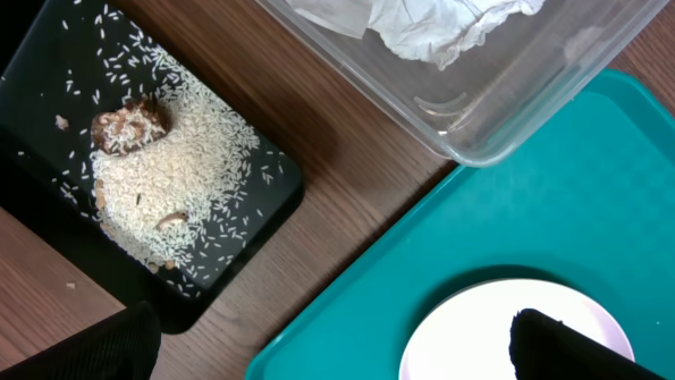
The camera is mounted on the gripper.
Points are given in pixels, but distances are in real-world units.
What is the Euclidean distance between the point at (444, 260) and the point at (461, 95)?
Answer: 0.135 m.
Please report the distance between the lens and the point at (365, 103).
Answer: 0.296 m.
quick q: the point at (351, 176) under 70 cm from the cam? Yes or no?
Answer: Yes.
